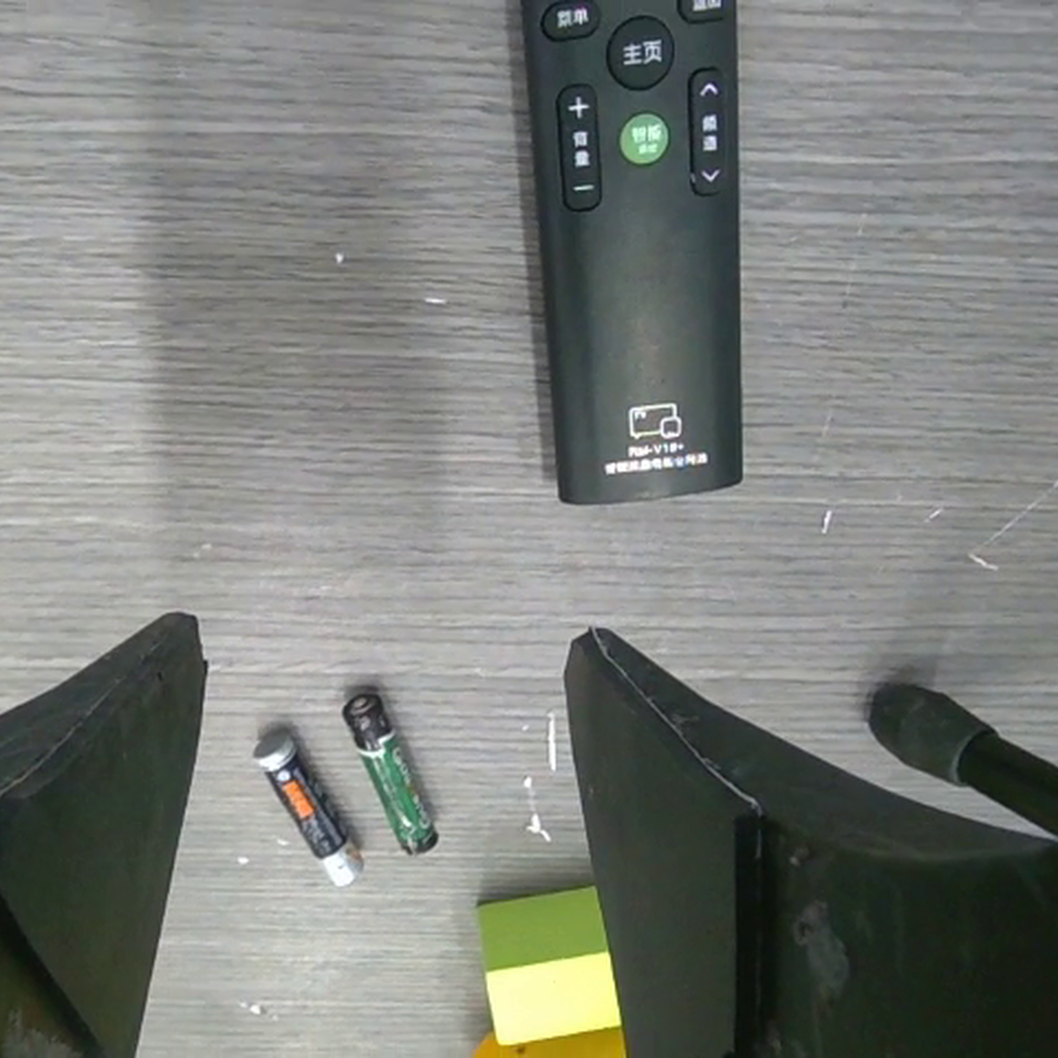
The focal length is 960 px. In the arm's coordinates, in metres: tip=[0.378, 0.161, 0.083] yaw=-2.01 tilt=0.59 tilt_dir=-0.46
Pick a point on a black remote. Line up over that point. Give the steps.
Black remote: pixel (627, 56)
Where the gripper would land: (384, 515)
Gap right in the image ≈ 0.045 m
Gap up in the image ≈ 0.093 m
Image right, in the arm's axes = (cos(yaw), sin(yaw)) = (cos(-2.01), sin(-2.01)) = (-0.425, -0.905)
Image up, in the arm's axes = (-sin(yaw), cos(yaw)) = (0.905, -0.425)
Move = gap right × image right + gap up × image up = 0.045 × (-0.425, -0.905) + 0.093 × (0.905, -0.425) = (0.065, -0.080) m
Goal = tip + move = (0.378, 0.161) + (0.065, -0.080) = (0.443, 0.081) m
Length of the move = √(0.065² + (-0.080)²) = 0.103 m
Lined up already (within 0.02 m)? 0.103 ≥ 0.02, so no
